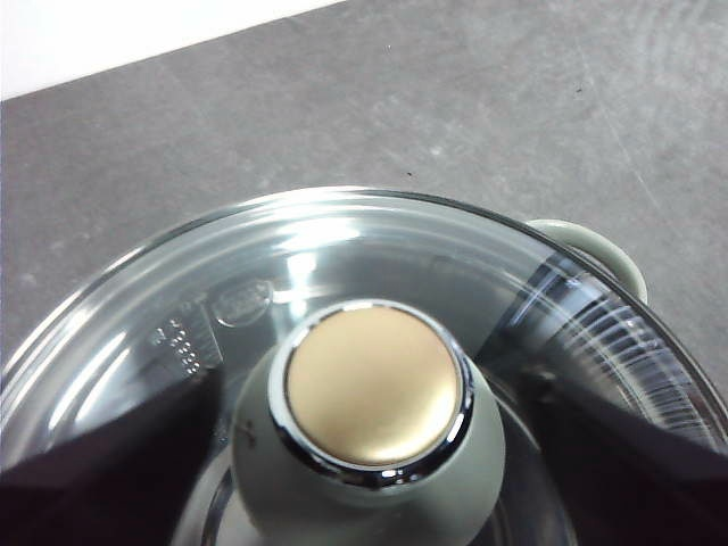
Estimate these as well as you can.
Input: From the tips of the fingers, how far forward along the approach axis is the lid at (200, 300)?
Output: 7.6 centimeters
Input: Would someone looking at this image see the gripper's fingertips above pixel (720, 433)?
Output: yes
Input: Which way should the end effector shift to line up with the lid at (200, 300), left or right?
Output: left
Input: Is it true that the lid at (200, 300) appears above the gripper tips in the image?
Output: yes
